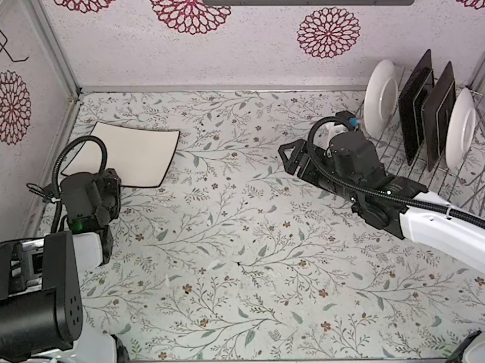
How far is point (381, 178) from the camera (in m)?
0.658
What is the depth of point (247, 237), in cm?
95.0
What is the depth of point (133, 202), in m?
1.001
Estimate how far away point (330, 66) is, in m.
1.240
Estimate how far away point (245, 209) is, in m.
0.996
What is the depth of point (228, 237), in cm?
94.7
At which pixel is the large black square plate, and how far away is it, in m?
(418, 84), 0.980 m
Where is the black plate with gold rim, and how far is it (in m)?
(436, 109), 0.932 m
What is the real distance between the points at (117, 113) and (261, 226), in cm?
52.2
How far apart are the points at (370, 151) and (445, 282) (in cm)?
44.5
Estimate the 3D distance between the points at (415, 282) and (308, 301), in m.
0.231
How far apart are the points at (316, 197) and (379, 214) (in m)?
0.406
